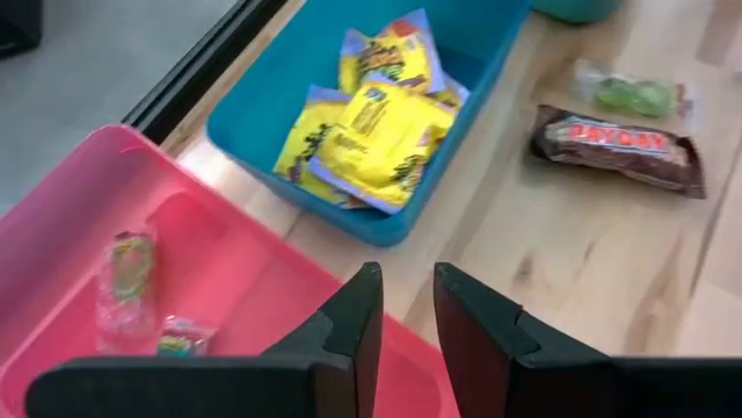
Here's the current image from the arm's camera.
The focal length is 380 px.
Counting everything to the gripper's left as seen by the camera, is the bar one of the things counted?
no
Which side border of the image, right or left, has less space between it and the bar?
right
